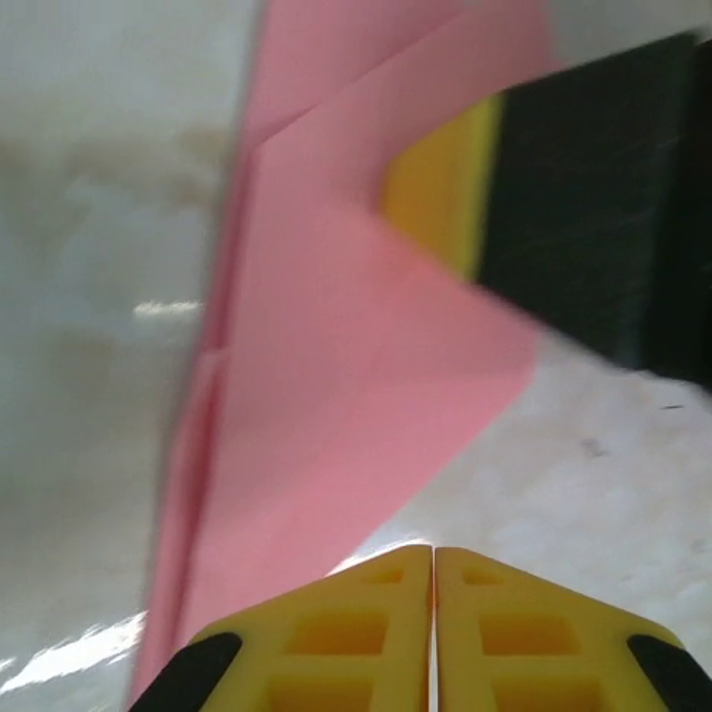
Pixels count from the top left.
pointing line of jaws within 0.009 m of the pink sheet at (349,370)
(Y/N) N
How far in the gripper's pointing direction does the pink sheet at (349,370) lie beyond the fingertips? Approx. 0.059 m.
